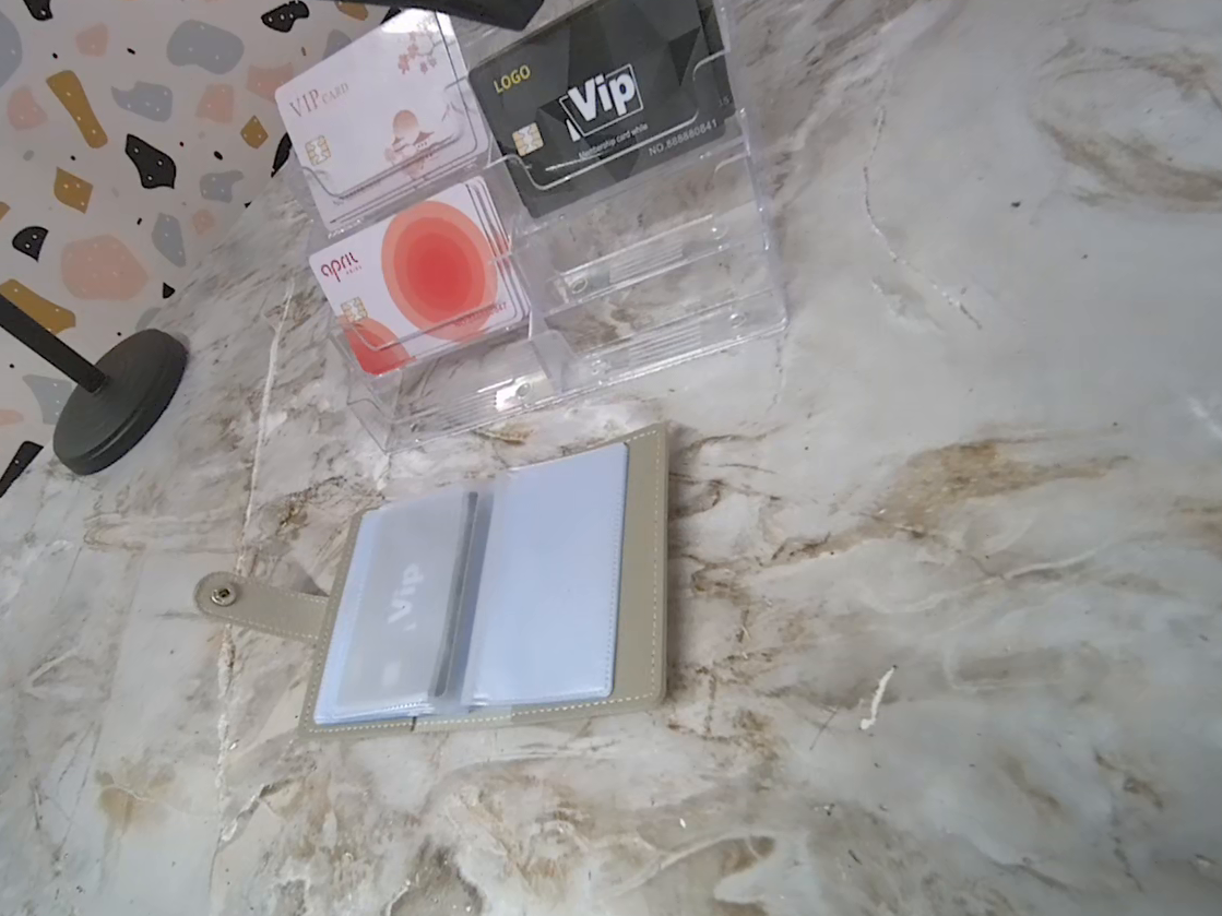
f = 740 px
Suppose the image is mirrored so that its top and bottom trade places. Is the taupe card holder near (236, 601) then on the right or left side? Answer in JSON. Answer: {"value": "left"}
Where should a robot be, right or left of the black stand near (127, 391), to push it away from the side edge of the picture it's nearest? Answer in JSON. Answer: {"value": "left"}
Does nudging the black VIP credit card near (607, 95) toward the left edge of the picture mean closing in on the white-pinkish card near (417, 282) sideways? Answer in JSON. Answer: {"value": "yes"}
